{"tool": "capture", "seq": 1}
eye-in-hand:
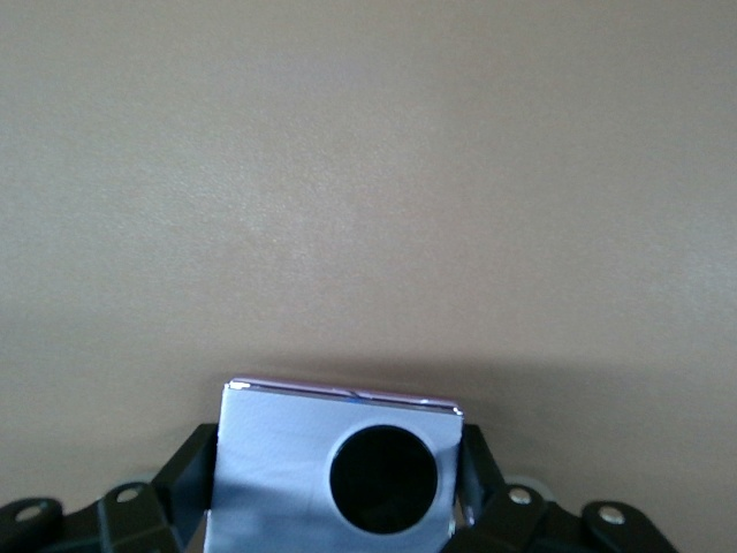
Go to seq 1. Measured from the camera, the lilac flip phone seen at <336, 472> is 129 mm away.
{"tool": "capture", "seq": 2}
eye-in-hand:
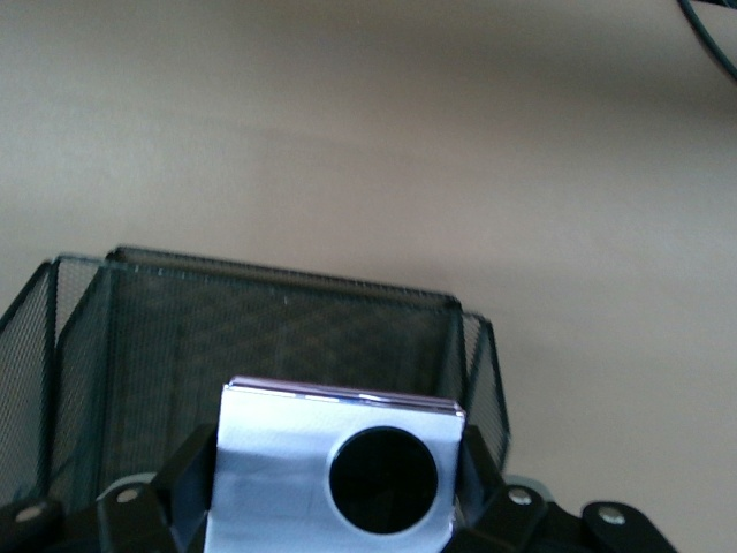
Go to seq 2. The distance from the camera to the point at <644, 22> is 330 mm.
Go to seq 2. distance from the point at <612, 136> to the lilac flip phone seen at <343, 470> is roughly 327 mm
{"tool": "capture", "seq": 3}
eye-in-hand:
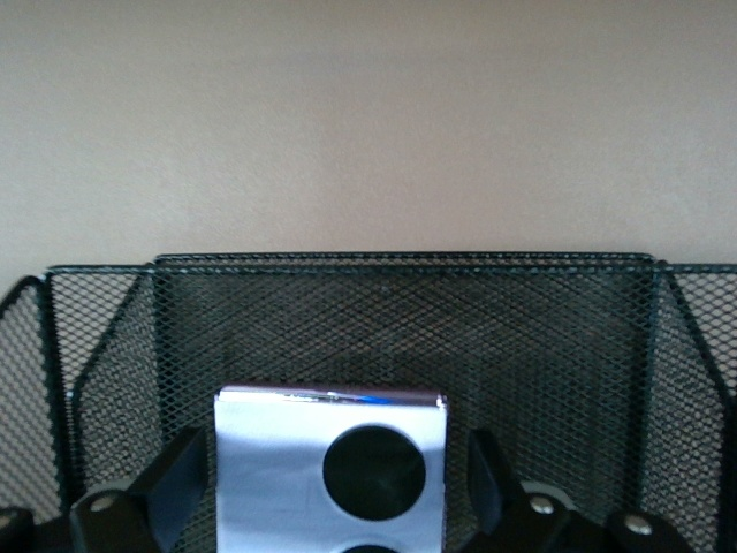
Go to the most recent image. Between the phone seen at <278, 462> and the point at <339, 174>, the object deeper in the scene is the point at <339, 174>.
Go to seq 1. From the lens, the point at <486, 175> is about 160 mm away.
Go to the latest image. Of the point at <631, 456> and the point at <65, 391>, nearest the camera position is the point at <65, 391>.
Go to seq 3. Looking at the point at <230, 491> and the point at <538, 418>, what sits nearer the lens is the point at <230, 491>.
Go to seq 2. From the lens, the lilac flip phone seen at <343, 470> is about 133 mm away.
